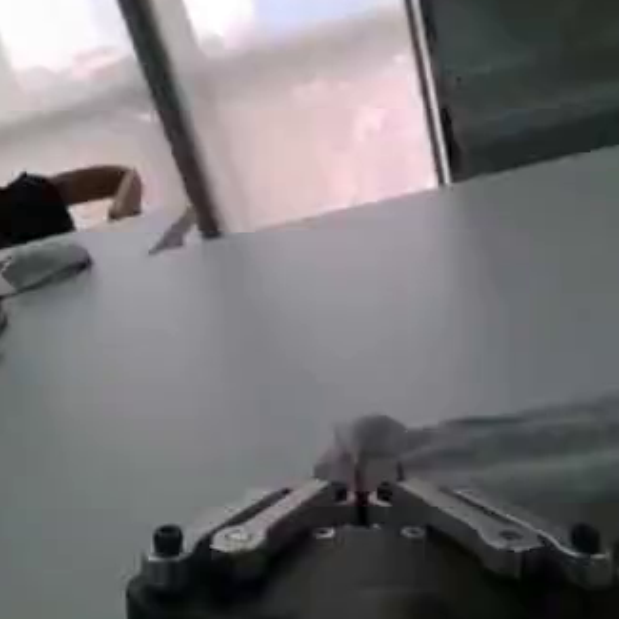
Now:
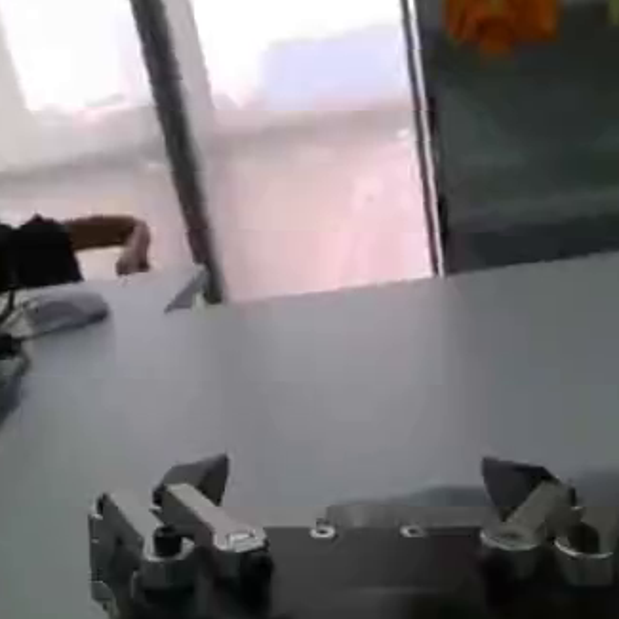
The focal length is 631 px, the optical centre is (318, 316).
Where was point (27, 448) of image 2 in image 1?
[1, 413]
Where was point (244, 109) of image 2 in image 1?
[232, 43]
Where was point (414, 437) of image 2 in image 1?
[429, 361]
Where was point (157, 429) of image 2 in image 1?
[140, 379]
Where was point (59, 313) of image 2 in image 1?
[38, 267]
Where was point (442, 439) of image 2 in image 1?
[462, 360]
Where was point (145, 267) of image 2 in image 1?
[136, 212]
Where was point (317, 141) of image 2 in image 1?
[305, 66]
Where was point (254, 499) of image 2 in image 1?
[248, 449]
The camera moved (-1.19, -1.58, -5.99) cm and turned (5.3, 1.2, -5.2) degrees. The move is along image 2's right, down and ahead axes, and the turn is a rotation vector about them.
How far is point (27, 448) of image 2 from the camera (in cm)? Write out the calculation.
Match in image 1: (1, 413)
Lens distortion: small
With the camera's turn undone = (1, 413) rotated by (-5.3, -1.2, 5.2) degrees = (-32, 444)
Shift in x = -32 − 27 = -59 px
Pixels from centre = -32 − 318 = -350 px
Depth = (focal length × move right − pixels from centre × move ahead) ÷ shift = (631 × (-1.19) − (-350) × (-5.99)) ÷ (-59) = (-750.89 − 2096.5) ÷ (-59) = -2847.39 ÷ (-59) = 48.3 cm
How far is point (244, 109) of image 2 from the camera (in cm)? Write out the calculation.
Match in image 1: (232, 43)
Lens distortion: small
With the camera's turn undone = (232, 43) rotated by (-5.3, -1.2, 5.2) degrees = (243, 102)
Shift in y = 102 − 109 = -7 px, too small to triangulate
Depth ≈ 173.7 cm
